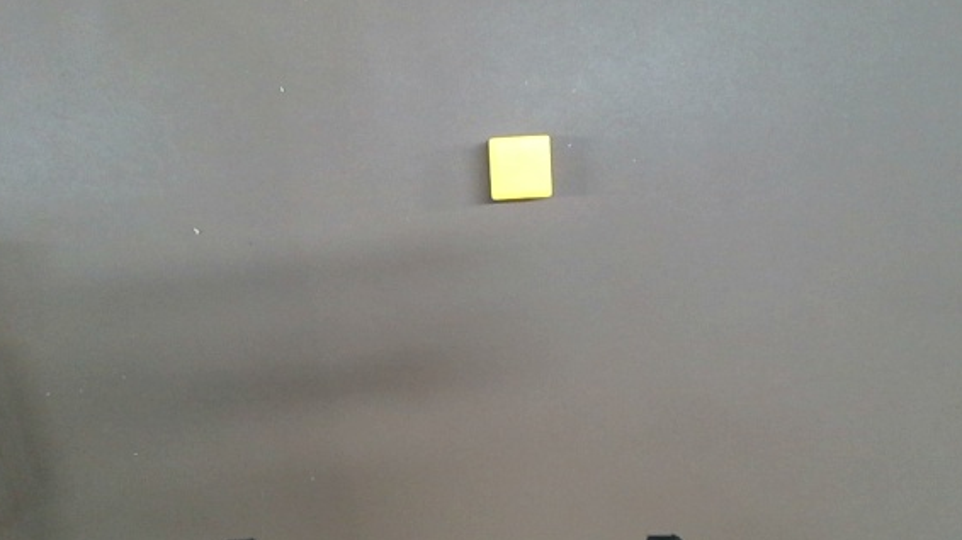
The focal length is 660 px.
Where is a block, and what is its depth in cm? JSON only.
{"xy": [520, 160], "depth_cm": 54.0}
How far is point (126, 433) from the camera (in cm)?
64.4
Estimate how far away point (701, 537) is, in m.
0.663
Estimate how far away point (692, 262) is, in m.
0.598
